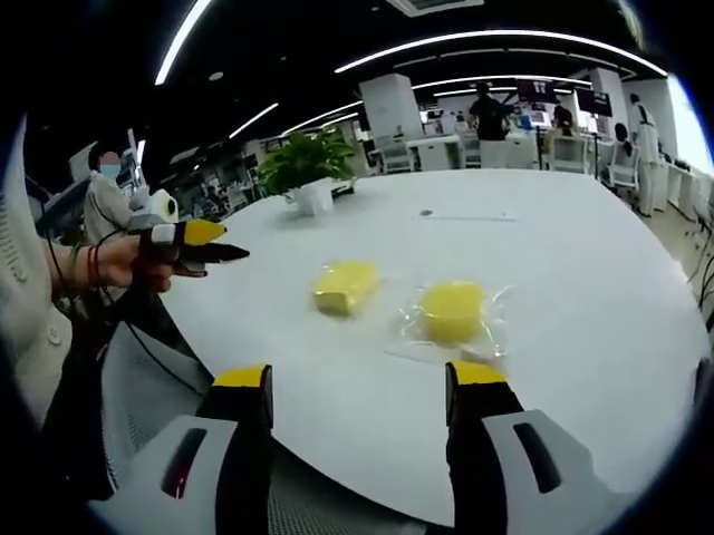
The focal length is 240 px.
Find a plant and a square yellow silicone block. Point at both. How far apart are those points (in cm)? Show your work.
Plant: at (306, 161), depth ≈ 74.6 cm
Square yellow silicone block: at (348, 283), depth ≈ 35.6 cm
Difference across the image ≈ 41.8 cm
Depth difference = 74.6 - 35.6 = 39.0 cm
Straight-line distance = √(difference across the image² + depth difference²) = √(41.8² + 39.0²) = 57.2 cm
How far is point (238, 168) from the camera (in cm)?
529.7
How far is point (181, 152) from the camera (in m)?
4.211
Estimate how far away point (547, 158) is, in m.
1.804
